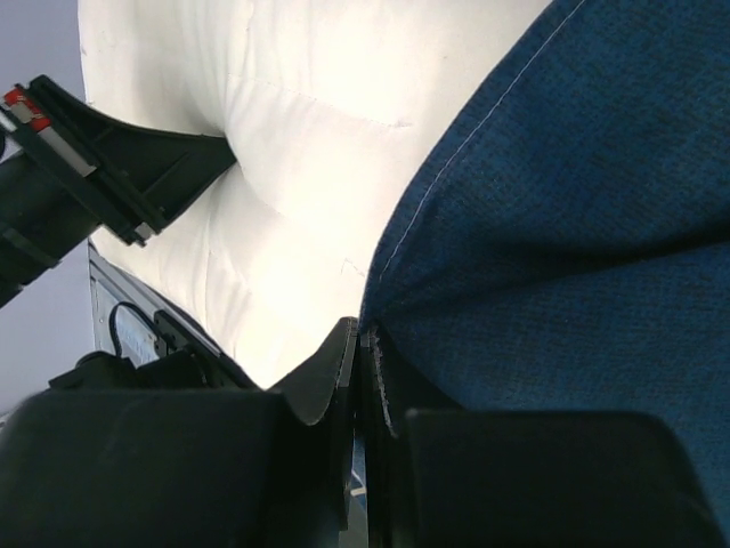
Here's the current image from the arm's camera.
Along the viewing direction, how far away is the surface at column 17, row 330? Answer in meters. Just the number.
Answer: 0.669
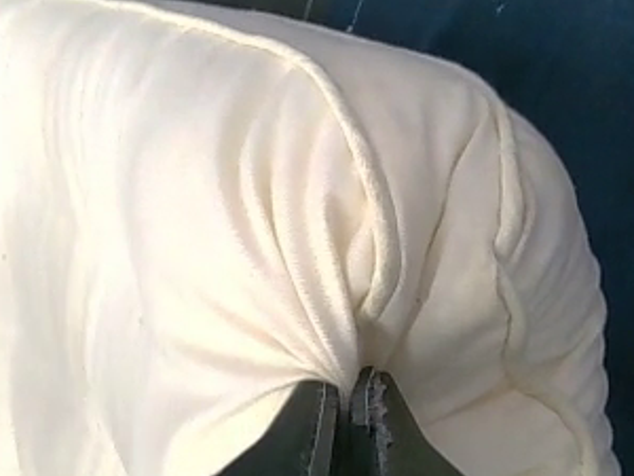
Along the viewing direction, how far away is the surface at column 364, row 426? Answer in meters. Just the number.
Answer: 0.119
